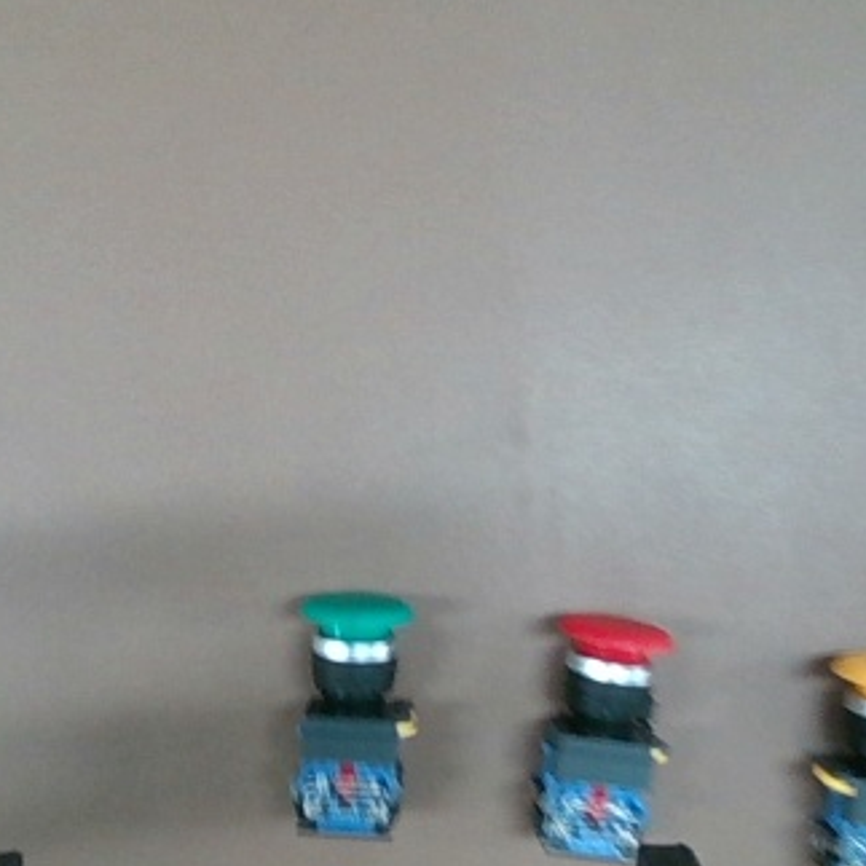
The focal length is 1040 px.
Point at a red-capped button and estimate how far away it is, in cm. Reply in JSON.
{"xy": [612, 639], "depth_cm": 33.6}
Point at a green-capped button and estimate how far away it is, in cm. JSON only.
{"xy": [349, 617], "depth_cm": 33.6}
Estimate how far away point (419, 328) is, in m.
0.368
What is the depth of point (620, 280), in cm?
36.6
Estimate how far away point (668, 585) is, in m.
0.366
